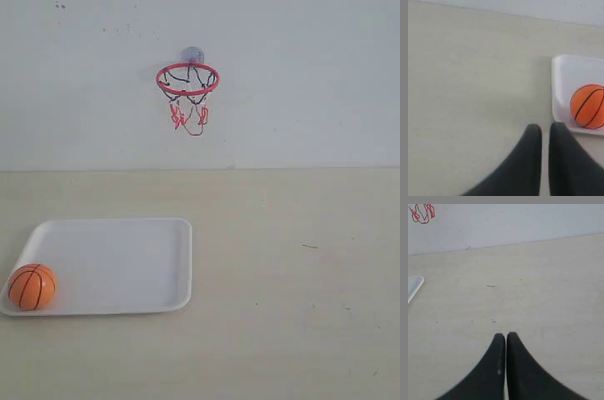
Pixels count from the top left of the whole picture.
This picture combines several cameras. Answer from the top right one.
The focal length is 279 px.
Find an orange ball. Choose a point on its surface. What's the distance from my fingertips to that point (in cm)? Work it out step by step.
Where the fingertips would meet: at (549, 156), depth ≈ 12.0 cm
Orange ball: at (592, 105), depth ≈ 34.3 cm
Ahead = object depth − fingertip depth = 34.3 − 12.0 = 22.3 cm
Right of the fingertips ≈ 5.6 cm
Down from the fingertips ≈ -0.2 cm
Total distance = √(ahead² + right² + down²) = √(22.3² + 5.6² + (-0.2)²) = 23.0 cm
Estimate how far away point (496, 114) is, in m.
0.376
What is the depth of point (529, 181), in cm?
7.2
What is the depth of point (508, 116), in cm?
37.8
